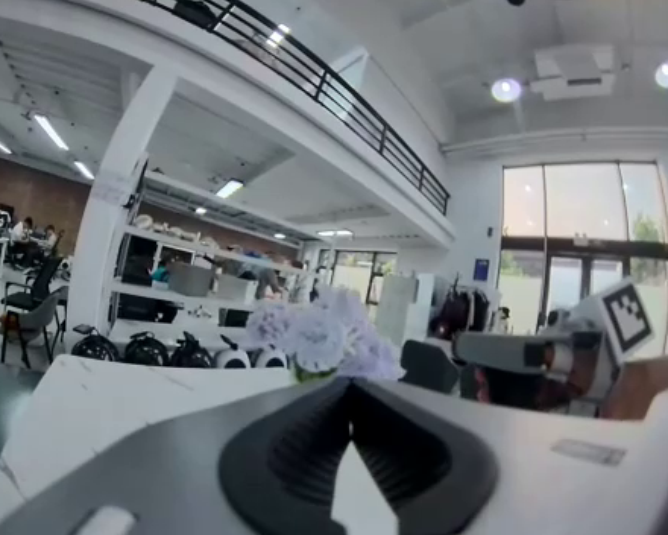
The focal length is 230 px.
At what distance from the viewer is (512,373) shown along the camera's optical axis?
16.0cm

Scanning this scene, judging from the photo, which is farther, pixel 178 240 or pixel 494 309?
pixel 494 309

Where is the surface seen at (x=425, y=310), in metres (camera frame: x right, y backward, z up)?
(1.844, -4.354, -0.876)

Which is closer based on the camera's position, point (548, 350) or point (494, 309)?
point (548, 350)

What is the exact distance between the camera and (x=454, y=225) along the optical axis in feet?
14.99

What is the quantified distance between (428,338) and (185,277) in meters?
4.20

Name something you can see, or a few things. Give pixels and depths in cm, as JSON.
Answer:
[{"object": "flowers", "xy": [318, 335], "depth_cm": 14.0}]

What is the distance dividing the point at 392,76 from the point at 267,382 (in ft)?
15.14

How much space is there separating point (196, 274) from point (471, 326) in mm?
4335

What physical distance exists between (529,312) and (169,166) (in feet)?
22.36

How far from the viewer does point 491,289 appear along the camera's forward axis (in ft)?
12.52

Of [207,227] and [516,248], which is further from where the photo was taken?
[207,227]

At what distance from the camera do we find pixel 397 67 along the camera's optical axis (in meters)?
3.20

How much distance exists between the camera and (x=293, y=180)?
10.726ft

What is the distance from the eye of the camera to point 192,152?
281.1 cm

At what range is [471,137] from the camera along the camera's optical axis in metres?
4.34

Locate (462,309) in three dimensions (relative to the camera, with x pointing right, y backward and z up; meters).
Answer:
(2.291, -3.718, -0.754)

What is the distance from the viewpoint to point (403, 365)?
5.062 feet
